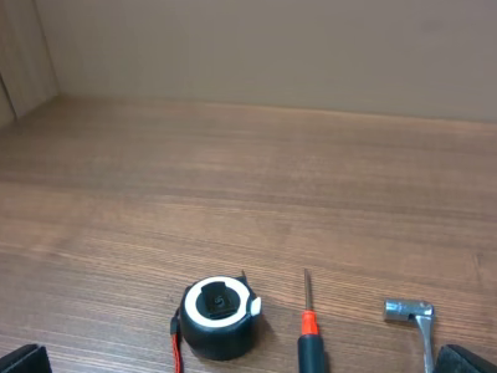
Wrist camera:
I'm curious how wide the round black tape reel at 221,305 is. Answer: Roughly 2.0 inches
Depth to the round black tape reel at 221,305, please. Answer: Roughly 10.8 inches
